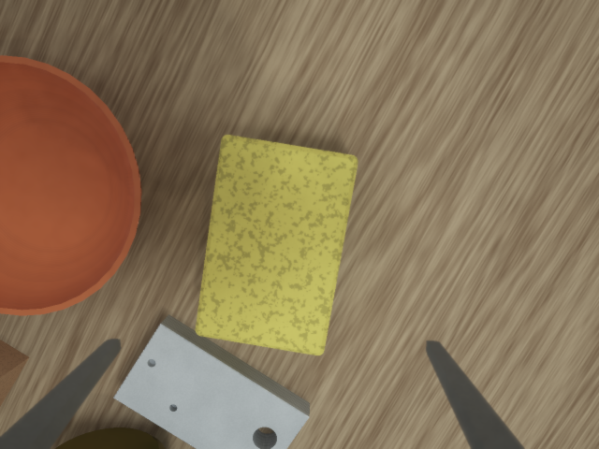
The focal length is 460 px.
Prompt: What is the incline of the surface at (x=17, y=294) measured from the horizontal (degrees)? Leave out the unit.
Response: 60

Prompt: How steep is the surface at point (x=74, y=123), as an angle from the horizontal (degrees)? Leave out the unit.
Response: 30

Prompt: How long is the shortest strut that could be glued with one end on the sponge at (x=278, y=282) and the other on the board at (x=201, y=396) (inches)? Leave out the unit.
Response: 0.6

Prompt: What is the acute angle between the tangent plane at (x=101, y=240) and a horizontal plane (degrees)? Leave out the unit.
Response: 36

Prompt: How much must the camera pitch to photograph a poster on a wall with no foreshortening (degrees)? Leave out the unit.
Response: 82

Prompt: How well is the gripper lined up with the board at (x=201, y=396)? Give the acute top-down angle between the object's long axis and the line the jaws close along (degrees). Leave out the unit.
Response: 33

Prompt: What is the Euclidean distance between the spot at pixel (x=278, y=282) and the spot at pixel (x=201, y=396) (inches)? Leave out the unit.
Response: 3.4

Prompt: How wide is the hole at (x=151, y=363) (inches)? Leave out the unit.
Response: 0.2

